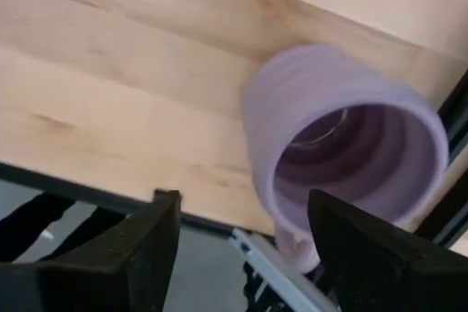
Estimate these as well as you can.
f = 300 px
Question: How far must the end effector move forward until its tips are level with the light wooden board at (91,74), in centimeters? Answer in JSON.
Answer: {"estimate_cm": 12.3}

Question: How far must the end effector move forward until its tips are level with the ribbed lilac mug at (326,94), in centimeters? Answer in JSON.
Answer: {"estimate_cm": 2.7}

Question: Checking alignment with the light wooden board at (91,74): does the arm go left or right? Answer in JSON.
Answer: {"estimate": "left"}

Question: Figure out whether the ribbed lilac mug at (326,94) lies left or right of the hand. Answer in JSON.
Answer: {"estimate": "right"}

